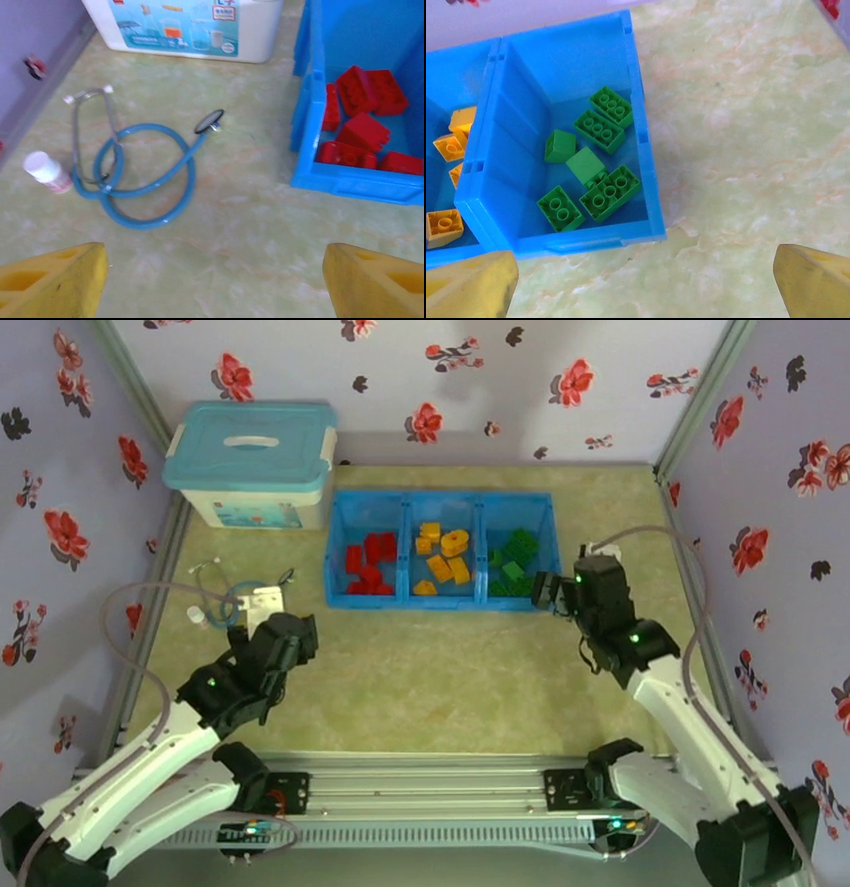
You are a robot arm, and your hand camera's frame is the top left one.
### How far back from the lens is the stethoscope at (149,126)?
34.3 cm

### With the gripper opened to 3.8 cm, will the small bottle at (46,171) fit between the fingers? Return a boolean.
true

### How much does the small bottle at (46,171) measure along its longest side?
5.7 cm

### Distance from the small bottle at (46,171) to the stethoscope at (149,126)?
12.9 cm

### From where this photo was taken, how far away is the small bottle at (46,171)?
27.0 cm

